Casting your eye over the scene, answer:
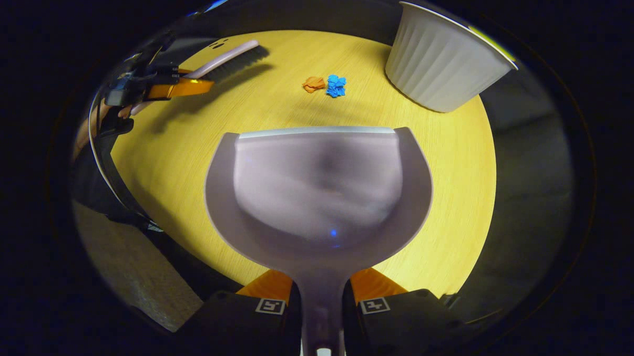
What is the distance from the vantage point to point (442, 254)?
0.194 meters

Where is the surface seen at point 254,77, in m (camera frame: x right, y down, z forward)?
(-0.139, -0.253, 0.289)

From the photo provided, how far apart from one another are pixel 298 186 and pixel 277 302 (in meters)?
0.127

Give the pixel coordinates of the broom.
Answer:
[225, 55]

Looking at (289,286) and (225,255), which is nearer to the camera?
(289,286)

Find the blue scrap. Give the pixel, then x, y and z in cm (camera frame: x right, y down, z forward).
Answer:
(336, 85), at (3.1, -17.8, 24.4)

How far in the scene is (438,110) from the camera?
0.249 m

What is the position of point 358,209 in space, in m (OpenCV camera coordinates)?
(0.041, 0.036, 0.162)

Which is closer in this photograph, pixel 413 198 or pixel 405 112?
pixel 413 198

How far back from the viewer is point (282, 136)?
0.179m

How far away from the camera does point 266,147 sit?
0.182 m

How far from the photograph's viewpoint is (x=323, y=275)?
4.01 inches

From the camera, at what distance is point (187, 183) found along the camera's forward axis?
227 mm

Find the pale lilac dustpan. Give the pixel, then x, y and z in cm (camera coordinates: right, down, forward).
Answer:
[319,191], at (0.2, 1.6, 17.1)

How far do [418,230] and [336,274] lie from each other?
0.240 ft

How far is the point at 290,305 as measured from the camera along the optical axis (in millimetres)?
66

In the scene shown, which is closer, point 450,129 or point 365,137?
point 365,137

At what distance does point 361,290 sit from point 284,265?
0.062 metres

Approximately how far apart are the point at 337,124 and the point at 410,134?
0.413ft

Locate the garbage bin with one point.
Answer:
(442, 62)

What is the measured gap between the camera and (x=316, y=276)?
0.100m
